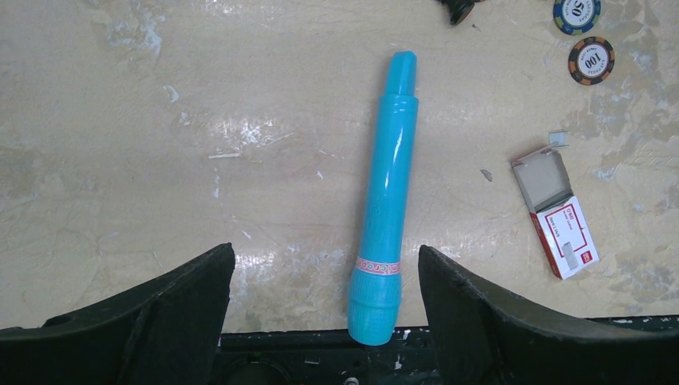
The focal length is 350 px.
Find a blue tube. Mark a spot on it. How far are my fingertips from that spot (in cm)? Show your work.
Where the fingertips would meet: pixel (326, 252), depth ≈ 14.8 cm
Blue tube: pixel (375, 276), depth ≈ 27.0 cm
Ahead = object depth - fingertip depth = 27.0 - 14.8 = 12.2 cm
Right of the fingertips ≈ 3.2 cm
Down from the fingertips ≈ 3.9 cm
Distance = √(ahead² + right² + down²) = √(12.2² + 3.2² + 3.9²) = 13.2 cm
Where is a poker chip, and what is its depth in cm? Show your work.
Pixel: (592, 54)
Edges: (591, 37), (591, 84)
Span in the image = 84 - 37 = 47 px
Actual span ≈ 3.9 cm
Distance from the camera = focal length × actual span / span in the image = 350 × 3.9 / 47 = 29.0 cm
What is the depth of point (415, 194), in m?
0.304
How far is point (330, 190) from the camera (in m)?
0.299
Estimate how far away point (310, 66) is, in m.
0.283
